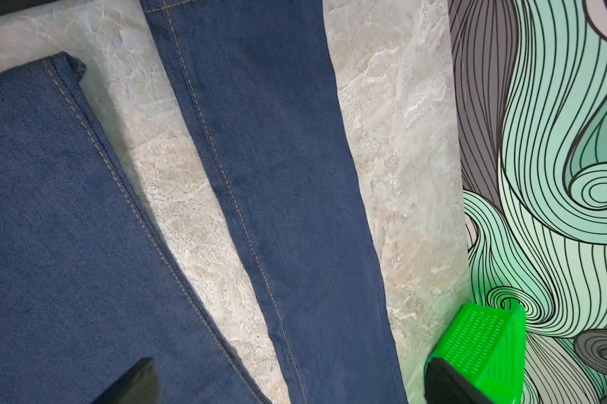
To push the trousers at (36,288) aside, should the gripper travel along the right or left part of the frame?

left

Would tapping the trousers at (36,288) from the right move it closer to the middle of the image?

no

